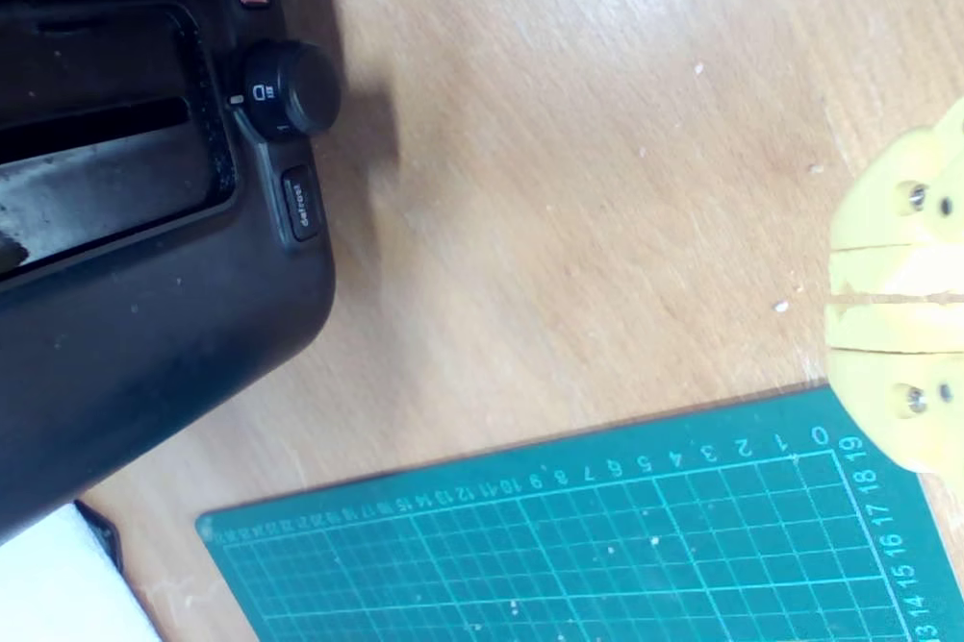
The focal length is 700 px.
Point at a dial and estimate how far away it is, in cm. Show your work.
Location: (291, 88)
Edge pixels: (243, 94), (339, 86)
Size in the image = √((339 − 243)² + (94 − 86)²) = 96 px
Physical size ≈ 3.8 cm
Distance = focal length × physical size ÷ size in the image = 700 × 3.8 ÷ 96 = 27.7 cm
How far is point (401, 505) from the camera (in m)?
0.40
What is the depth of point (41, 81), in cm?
20.3
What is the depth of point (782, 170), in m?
0.24
